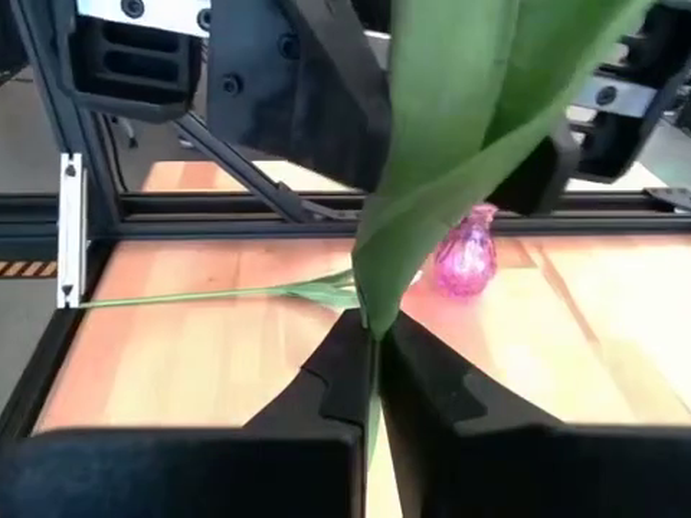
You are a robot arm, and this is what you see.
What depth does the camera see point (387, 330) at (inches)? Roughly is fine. It's 4 inches away.
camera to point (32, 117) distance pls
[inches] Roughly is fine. It's 107 inches away.
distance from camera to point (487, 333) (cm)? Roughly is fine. Depth: 45 centimeters.
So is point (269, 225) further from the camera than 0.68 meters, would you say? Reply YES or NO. NO.
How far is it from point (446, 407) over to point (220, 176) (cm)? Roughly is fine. The distance is about 63 centimeters.
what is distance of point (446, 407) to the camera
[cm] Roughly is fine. Roughly 6 centimeters from the viewpoint.
